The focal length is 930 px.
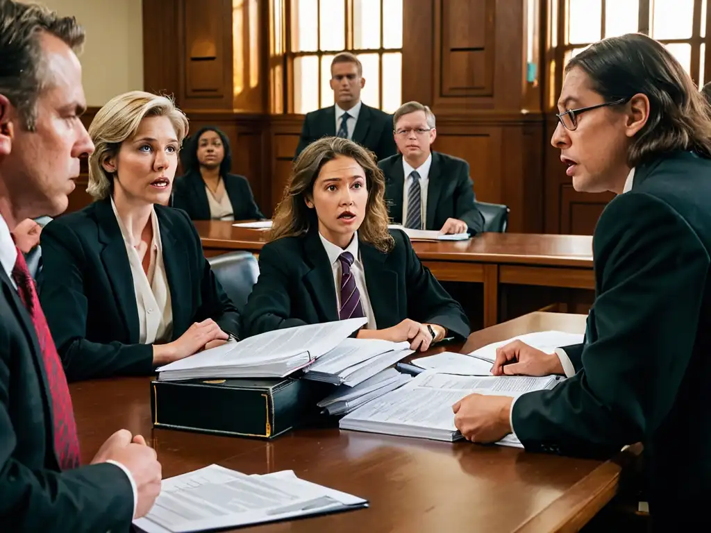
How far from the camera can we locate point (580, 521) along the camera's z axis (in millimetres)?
1410

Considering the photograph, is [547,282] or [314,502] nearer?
[314,502]

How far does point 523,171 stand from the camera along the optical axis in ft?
24.5

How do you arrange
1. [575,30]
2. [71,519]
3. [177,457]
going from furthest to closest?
[575,30] > [177,457] > [71,519]

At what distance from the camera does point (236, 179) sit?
22.3 feet

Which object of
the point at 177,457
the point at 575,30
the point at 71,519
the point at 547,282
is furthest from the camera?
the point at 575,30

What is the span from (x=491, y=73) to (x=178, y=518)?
6547mm

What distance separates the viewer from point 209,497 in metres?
1.42

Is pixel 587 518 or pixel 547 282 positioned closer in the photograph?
pixel 587 518

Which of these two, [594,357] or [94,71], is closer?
[594,357]

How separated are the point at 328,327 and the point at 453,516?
0.74 meters

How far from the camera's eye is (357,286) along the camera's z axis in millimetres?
2918

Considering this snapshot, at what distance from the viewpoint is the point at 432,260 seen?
14.6ft

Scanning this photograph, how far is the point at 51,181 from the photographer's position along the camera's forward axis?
1222mm

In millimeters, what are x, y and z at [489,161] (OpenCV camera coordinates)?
(1090, -854, 7559)

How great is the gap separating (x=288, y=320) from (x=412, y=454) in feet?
3.53

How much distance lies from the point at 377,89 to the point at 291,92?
910mm

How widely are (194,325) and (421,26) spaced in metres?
5.76

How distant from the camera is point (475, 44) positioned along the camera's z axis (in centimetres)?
753

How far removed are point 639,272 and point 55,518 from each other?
1001mm

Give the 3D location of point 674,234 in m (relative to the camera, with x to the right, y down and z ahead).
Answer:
(0.53, -0.05, 1.55)

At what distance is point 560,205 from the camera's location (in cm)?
757

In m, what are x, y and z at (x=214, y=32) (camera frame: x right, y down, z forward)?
(-1.28, -2.12, 8.44)
